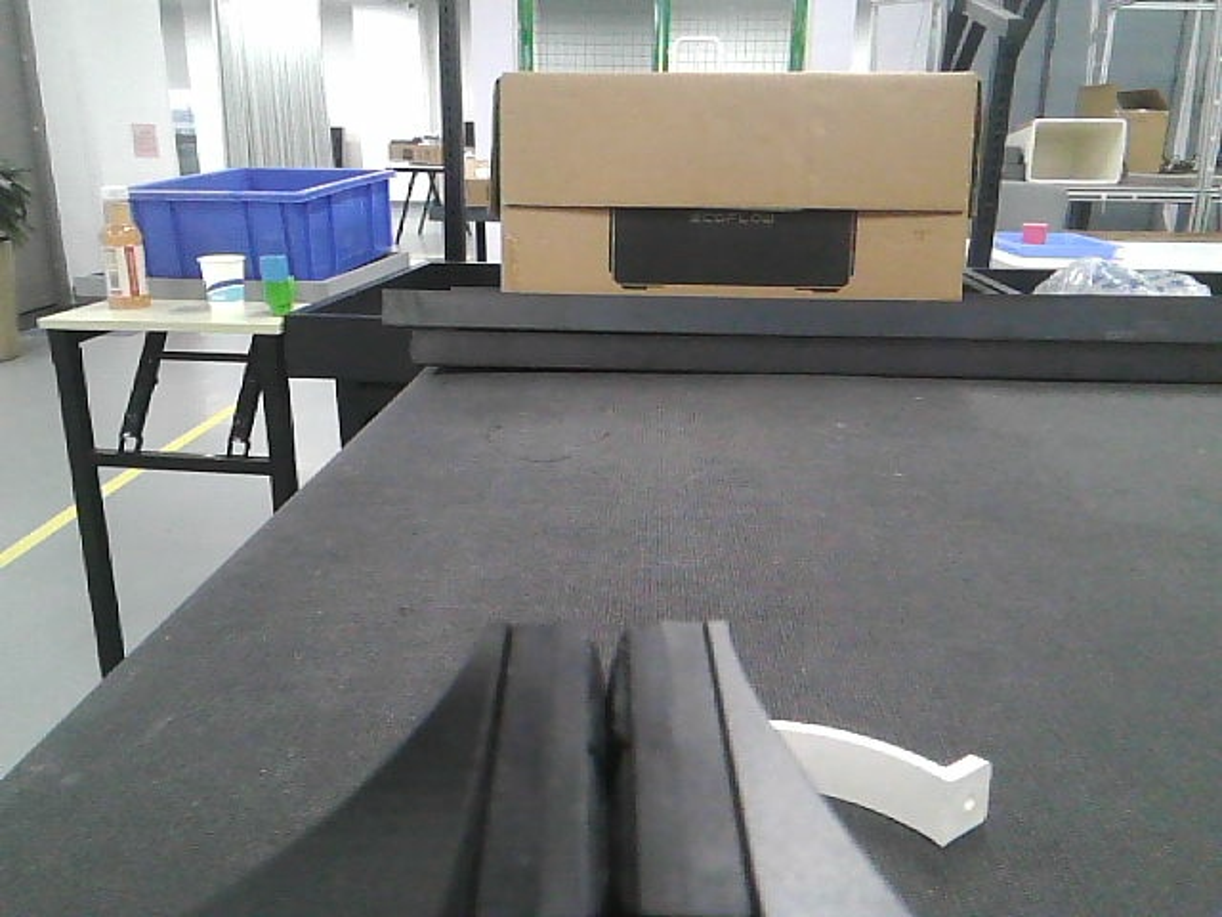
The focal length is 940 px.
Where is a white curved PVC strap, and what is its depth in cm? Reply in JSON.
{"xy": [940, 801], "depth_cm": 32.6}
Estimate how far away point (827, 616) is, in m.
0.48
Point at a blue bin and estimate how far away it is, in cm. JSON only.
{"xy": [325, 218], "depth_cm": 160.2}
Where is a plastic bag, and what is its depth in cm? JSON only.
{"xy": [1089, 276], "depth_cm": 171.0}
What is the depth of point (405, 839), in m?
0.07
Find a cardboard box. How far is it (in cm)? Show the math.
Location: (812, 186)
Endpoints: (495, 180), (968, 187)
Apparent size = sqrt((968 - 495)^2 + (187 - 180)^2) = 473 px
Actual size: about 46.3 cm
Depth = focal length * actual size / apparent size = 940 * 46.3 / 473 = 92.0 cm
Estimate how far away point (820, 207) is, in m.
0.92
